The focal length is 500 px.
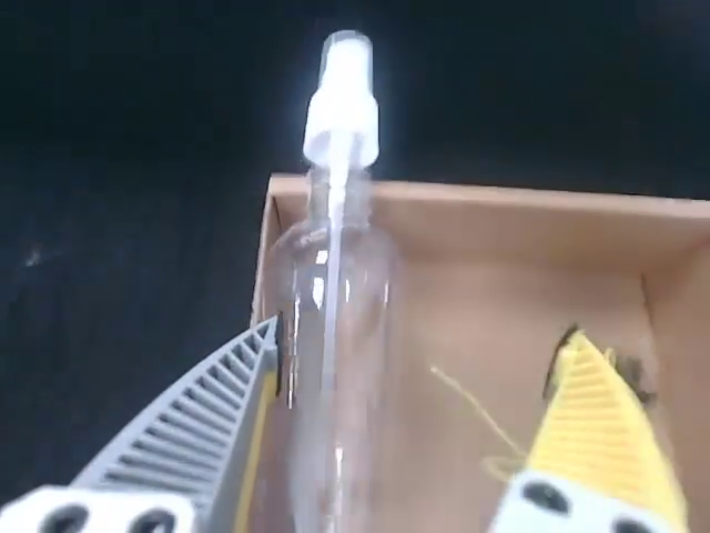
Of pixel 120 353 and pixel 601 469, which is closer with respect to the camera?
pixel 601 469

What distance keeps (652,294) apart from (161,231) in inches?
8.30

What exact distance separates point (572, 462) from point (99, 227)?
0.20 metres

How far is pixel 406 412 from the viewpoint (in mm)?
200

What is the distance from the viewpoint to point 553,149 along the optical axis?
239 mm

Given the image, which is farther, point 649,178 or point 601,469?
point 649,178

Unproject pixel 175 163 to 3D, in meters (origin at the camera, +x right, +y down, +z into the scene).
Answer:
(-0.076, -0.044, 0.230)

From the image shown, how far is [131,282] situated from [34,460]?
74 millimetres

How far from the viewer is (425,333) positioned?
210 millimetres

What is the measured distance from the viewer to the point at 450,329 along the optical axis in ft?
0.69

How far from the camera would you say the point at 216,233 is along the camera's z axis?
0.22 m

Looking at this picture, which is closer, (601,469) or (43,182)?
(601,469)

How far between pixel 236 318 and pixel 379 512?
0.09 meters

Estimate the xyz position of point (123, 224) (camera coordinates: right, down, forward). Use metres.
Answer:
(-0.095, -0.015, 0.219)

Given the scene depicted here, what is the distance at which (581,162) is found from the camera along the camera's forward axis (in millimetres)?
236

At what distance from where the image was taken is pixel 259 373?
107mm

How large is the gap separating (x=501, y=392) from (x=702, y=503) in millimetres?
75

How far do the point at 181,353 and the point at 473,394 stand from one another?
0.384 feet

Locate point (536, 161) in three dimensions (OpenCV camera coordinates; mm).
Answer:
(91, -46, 237)

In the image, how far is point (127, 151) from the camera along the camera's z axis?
23.2 centimetres

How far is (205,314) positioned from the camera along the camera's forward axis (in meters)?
0.21
